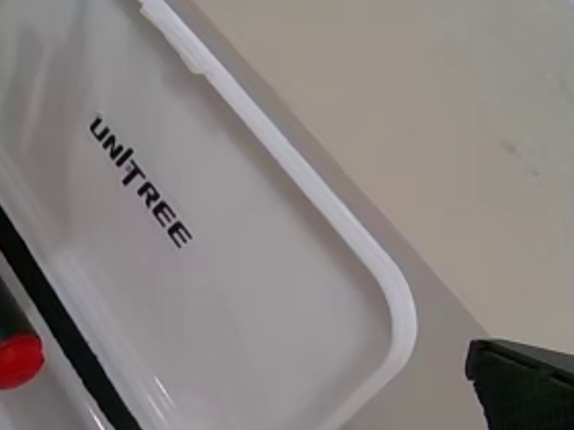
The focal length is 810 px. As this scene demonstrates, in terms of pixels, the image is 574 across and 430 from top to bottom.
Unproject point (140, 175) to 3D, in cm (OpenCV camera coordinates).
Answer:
(-4.2, -1.1, 23.1)

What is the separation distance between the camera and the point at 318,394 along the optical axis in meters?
0.201

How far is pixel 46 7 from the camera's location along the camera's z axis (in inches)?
9.97

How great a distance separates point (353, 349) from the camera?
19.4cm

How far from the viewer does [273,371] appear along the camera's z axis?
0.208 metres

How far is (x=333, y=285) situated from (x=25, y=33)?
138mm

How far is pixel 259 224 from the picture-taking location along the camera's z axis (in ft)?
0.679

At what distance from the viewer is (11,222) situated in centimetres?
26.4

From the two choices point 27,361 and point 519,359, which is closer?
point 519,359

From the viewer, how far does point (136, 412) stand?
0.762ft

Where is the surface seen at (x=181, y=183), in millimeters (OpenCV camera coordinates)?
(-29, -9, 222)

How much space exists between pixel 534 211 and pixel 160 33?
11.40 inches

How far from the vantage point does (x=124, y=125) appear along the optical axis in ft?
0.766

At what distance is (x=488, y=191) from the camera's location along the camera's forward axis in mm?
456

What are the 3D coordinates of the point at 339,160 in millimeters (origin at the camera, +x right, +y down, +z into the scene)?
(24, -26, 415)

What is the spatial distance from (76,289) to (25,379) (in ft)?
0.135

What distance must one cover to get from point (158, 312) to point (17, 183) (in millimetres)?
76

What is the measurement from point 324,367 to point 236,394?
30mm

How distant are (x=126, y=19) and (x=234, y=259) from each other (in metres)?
0.077
